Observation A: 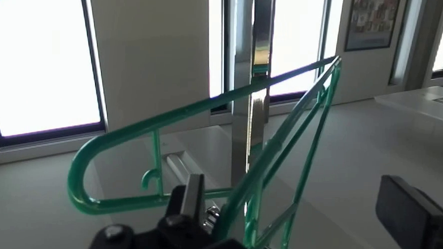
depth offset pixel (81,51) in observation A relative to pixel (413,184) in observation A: 2 ft.
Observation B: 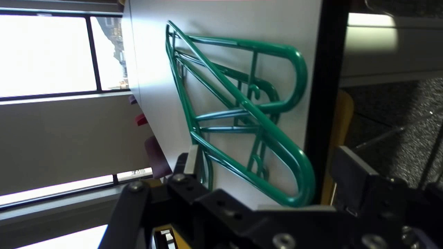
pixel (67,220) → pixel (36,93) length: 6 ft.
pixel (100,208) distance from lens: 11 ft.
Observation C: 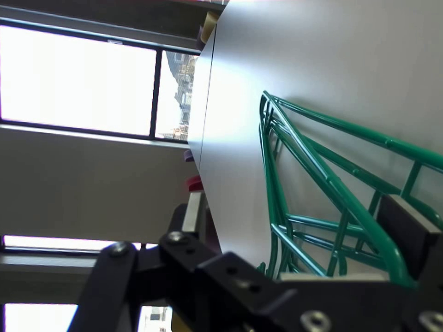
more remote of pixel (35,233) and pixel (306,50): Pixel (35,233).
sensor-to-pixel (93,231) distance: 11 ft.
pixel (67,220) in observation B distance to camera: 11 ft.
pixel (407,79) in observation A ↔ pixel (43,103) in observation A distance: 16 ft.
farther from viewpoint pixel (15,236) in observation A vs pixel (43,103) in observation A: Pixel (43,103) in observation A.
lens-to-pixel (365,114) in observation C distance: 1 ft.
